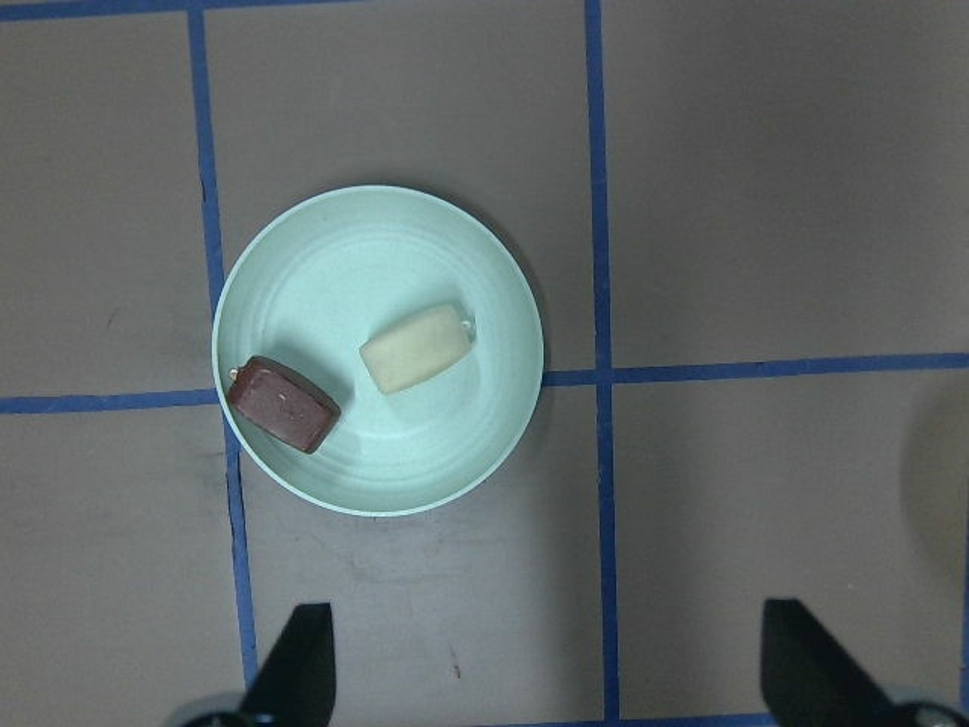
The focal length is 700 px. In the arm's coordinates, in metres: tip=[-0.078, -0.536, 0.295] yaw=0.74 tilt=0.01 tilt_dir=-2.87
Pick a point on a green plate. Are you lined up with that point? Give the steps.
Green plate: pixel (358, 258)
Where the gripper would land: (513, 414)
Error right in the picture ≈ -0.096 m
Error up in the picture ≈ 0.098 m
Picture right, in the arm's axes = (cos(yaw), sin(yaw)) = (cos(0.74), sin(0.74)) = (0.738, 0.674)
Picture up, in the arm's axes = (-sin(yaw), cos(yaw)) = (-0.674, 0.738)
Move = error right × picture right + error up × picture up = -0.096 × (0.738, 0.674) + 0.098 × (-0.674, 0.738) = (-0.137, 0.008) m
Target = tip + move = (-0.078, -0.536) + (-0.137, 0.008) = (-0.215, -0.528) m
Distance to move = √((-0.137)² + 0.008²) = 0.137 m
Lined up (within 0.02 m)? 0.137 ≥ 0.02, so no
